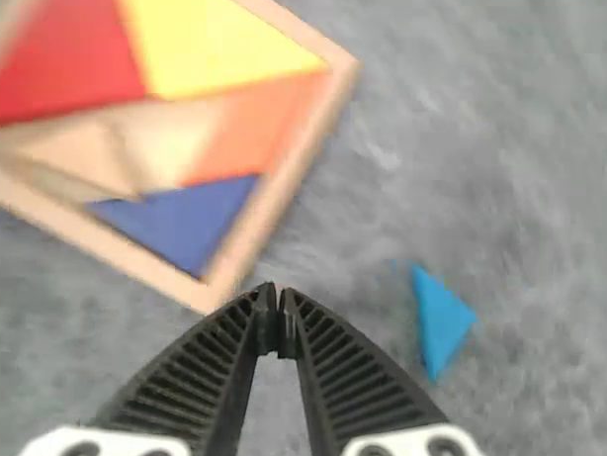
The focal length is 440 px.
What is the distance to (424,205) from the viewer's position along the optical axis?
0.655 feet

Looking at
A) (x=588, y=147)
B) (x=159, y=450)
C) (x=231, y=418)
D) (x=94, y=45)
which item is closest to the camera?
(x=159, y=450)

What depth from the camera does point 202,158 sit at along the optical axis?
174mm

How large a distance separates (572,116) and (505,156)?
4.3cm

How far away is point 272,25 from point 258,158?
5.4cm

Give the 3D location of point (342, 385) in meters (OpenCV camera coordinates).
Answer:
(0.008, 0.033, 0.093)

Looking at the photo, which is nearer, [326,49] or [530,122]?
[326,49]

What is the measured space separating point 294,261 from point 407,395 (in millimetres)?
105

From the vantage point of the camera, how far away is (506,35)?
0.691ft

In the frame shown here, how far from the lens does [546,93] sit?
0.700 feet

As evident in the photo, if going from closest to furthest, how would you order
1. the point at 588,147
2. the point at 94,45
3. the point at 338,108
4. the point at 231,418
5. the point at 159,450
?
the point at 159,450 → the point at 231,418 → the point at 94,45 → the point at 338,108 → the point at 588,147

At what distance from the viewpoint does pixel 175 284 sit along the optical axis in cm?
17.1

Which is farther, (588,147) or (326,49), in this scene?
(588,147)

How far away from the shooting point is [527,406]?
205 millimetres

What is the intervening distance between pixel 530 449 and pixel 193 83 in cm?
21.8

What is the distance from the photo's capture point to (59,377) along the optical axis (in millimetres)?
170

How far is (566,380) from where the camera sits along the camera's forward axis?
20.9 cm

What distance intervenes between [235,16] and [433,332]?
0.507 ft

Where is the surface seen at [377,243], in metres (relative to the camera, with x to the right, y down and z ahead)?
(0.032, 0.007, 0.195)

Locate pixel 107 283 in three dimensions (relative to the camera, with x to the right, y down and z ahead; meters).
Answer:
(-0.076, 0.021, 0.175)

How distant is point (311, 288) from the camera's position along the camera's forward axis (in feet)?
0.620

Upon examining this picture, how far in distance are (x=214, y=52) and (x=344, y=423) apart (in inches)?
5.74

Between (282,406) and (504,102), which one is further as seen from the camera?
(504,102)
